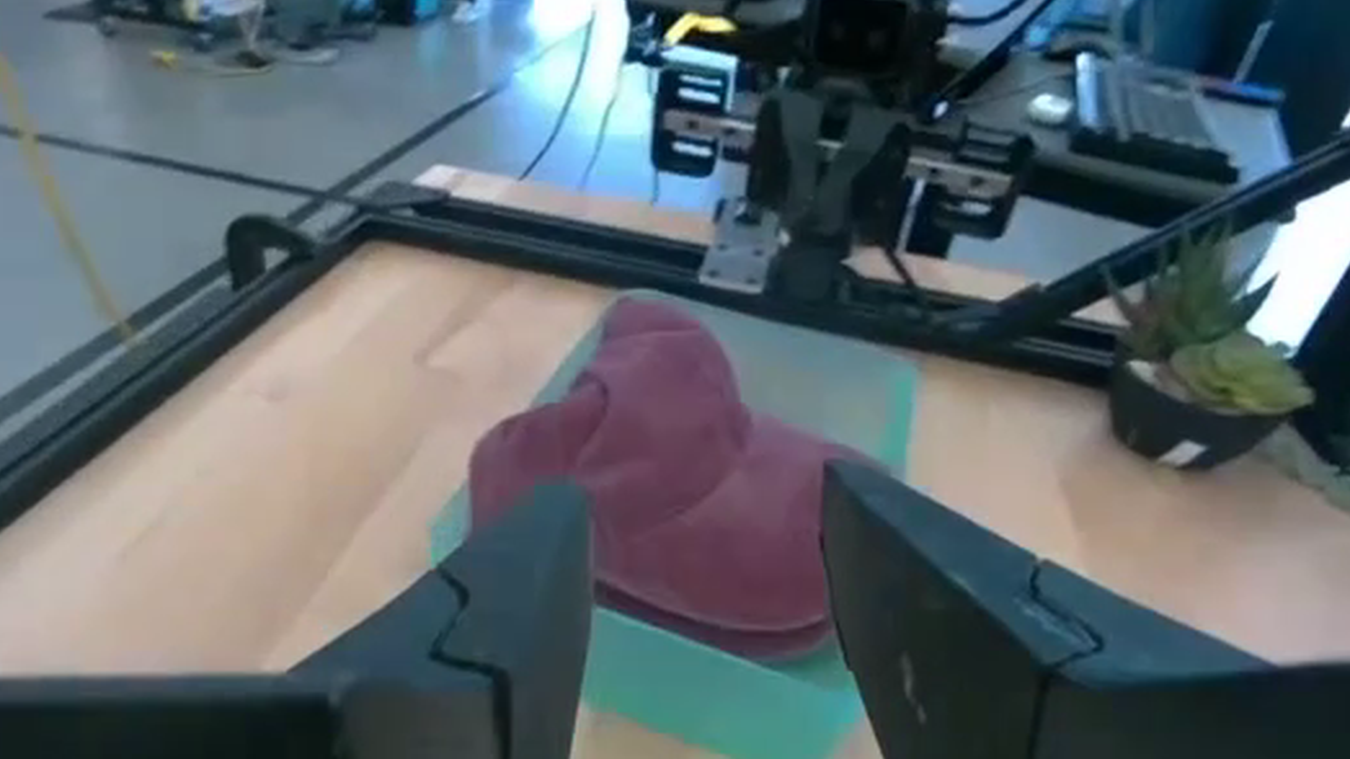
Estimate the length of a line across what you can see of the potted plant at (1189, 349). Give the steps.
True span ~ 12.7 cm
Endpoints: (1161, 269), (1228, 459)
Apparent span = sqrt((1228 - 1161)**2 + (459 - 269)**2) = 201 px
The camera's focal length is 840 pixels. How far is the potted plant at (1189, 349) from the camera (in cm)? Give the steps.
Depth = focal length * true span / apparent span = 840 * 12.7 / 201 = 53.1 cm
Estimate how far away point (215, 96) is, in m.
3.509
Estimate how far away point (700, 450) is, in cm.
38.2
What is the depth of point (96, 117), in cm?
317.0
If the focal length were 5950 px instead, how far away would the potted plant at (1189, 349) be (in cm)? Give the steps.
Depth = focal length * true span / apparent span = 5950 * 12.7 / 201 = 375.9 cm
